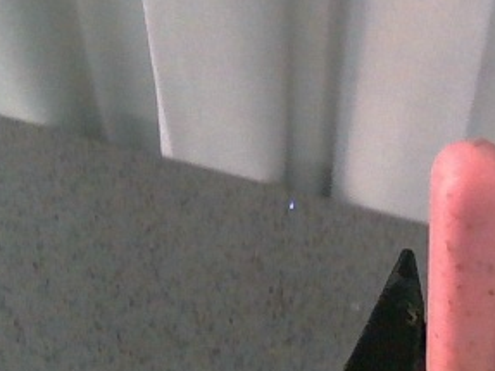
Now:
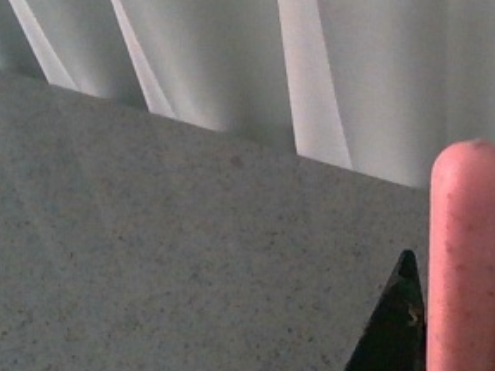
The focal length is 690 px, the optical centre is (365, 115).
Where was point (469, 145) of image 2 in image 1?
moved
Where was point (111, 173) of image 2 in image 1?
out of view
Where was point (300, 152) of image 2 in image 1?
out of view
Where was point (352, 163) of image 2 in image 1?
out of view
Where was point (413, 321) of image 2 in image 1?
on the gripper
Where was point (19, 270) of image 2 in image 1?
out of view
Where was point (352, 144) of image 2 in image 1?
out of view
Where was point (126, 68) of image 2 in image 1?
out of view
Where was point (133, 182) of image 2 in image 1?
out of view
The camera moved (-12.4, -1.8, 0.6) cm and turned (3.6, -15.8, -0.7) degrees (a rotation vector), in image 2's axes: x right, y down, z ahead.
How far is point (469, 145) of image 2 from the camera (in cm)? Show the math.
In image 1: it moved, so can't triangulate
Depth ≈ 7.0 cm
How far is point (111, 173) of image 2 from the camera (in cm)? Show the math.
In image 1: out of view, so can't triangulate
Depth ≈ 54.7 cm
